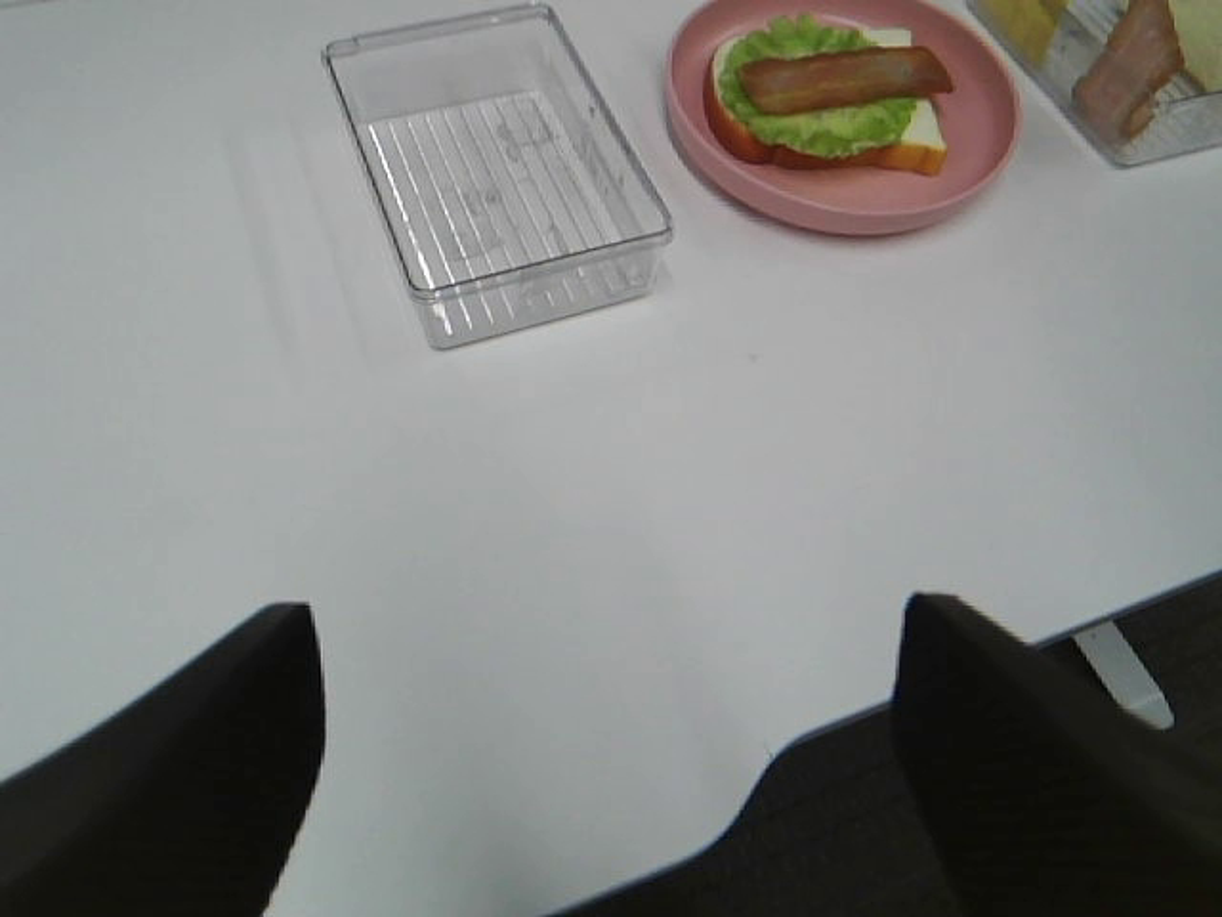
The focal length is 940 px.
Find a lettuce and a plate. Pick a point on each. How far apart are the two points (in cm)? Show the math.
Lettuce: pixel (833, 132), depth ≈ 53.8 cm
Plate: pixel (850, 201), depth ≈ 53.8 cm
Gap in the image plane ≈ 4.0 cm
Depth gap = 53.8 - 53.8 = 0.0 cm
Straight-line distance = √(gap in the image plane² + depth gap²) = √(4.0² + 0.0²) = 4.0 cm
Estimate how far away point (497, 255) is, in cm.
50.6
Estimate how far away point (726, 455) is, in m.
0.45
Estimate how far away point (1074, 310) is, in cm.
51.1
